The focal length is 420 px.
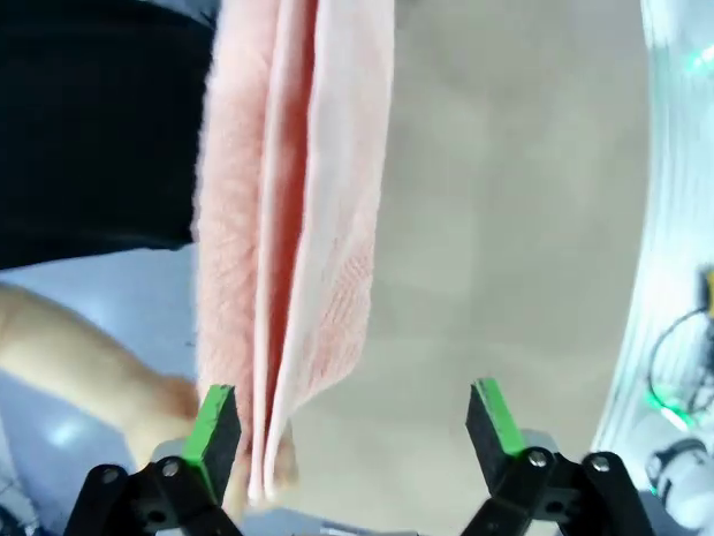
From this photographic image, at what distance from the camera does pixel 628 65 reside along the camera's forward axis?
1.532ft

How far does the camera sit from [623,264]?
1.674ft

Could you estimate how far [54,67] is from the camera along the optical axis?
31.7cm

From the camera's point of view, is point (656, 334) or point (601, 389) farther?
point (656, 334)

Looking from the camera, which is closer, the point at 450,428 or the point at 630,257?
the point at 630,257

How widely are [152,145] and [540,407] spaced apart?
65.1cm

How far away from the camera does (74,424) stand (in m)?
2.003

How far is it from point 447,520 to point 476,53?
739 mm

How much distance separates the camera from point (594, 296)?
525 millimetres

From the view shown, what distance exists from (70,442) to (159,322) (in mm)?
1288

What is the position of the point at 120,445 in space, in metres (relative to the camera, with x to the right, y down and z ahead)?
(-1.319, 0.981, 1.920)

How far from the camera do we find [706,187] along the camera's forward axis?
22.68 inches

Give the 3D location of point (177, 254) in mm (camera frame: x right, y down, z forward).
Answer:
(-759, -61, 1663)

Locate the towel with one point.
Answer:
(301,224)

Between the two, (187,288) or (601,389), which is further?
(187,288)

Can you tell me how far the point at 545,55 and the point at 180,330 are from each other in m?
1.701

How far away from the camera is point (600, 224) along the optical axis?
511 millimetres

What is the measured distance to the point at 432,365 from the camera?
59.0cm
